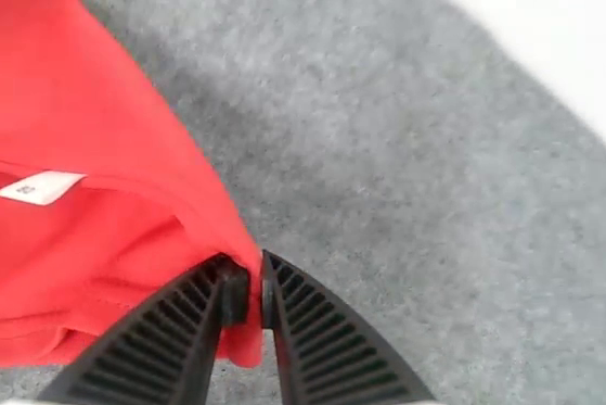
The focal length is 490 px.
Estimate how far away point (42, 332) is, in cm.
17.6
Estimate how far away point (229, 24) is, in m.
0.263
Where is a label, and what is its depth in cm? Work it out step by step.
Position in the image: (40, 186)
Endpoints: (37, 173), (47, 204)
Size in the image = √((47 - 37)² + (204 - 173)²) = 33 px
Physical size ≈ 1.1 cm
Distance = focal length × physical size / size in the image = 490 × 1.1 / 33 = 16.3 cm
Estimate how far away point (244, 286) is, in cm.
12.9
